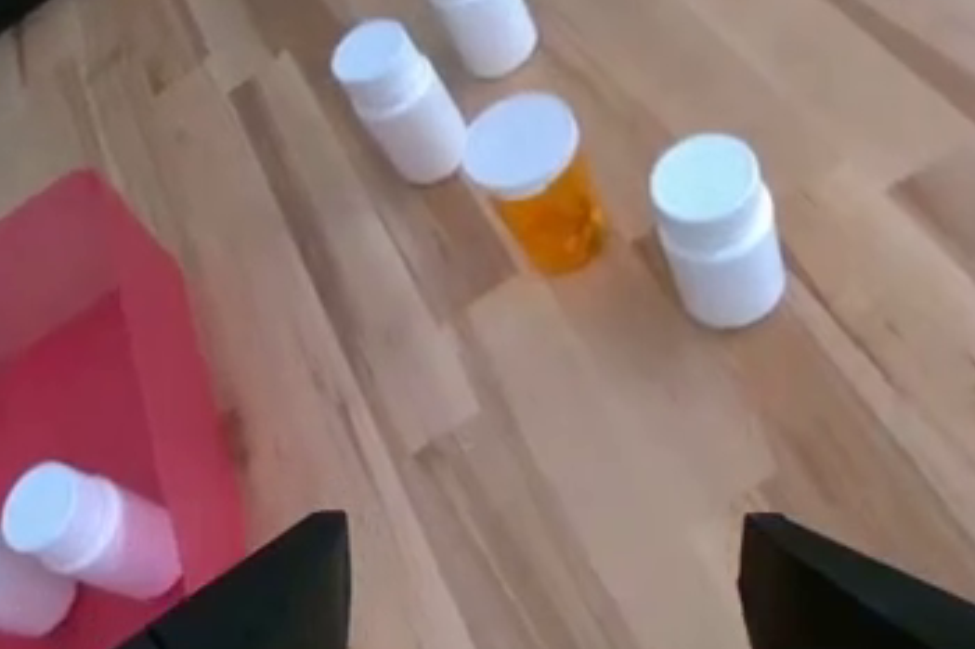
- jaw tip to the white-capped white bottle near (405, 107) distance: 0.321 meters
